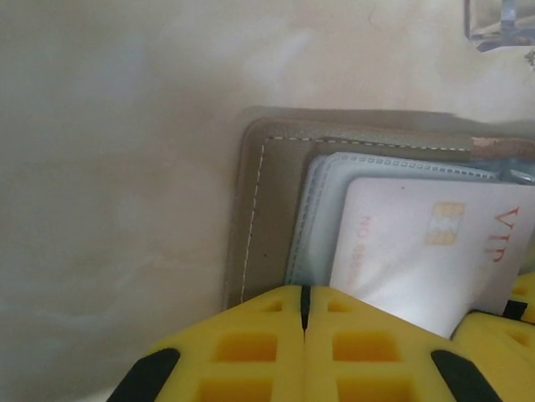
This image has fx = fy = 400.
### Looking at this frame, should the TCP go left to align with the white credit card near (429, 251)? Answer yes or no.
No.

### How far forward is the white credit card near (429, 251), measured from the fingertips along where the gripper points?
About 1.0 cm.

